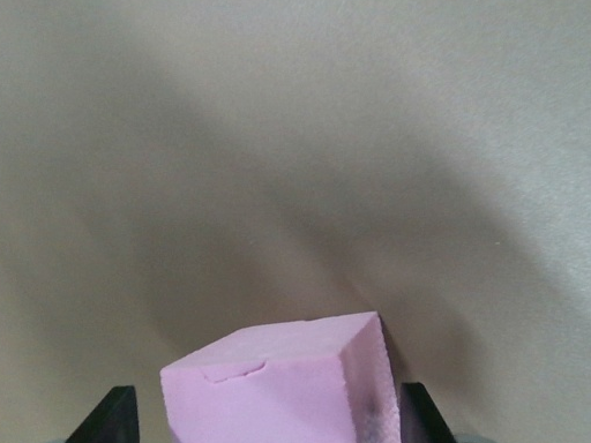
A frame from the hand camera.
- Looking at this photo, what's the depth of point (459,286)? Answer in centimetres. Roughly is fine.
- 16 centimetres.
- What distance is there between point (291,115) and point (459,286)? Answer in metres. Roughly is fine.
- 0.09 metres.
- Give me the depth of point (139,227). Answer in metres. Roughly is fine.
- 0.22 metres.
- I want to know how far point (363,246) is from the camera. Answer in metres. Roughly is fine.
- 0.18 metres.
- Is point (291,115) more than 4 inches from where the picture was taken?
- Yes.
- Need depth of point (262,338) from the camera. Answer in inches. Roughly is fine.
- 6 inches.
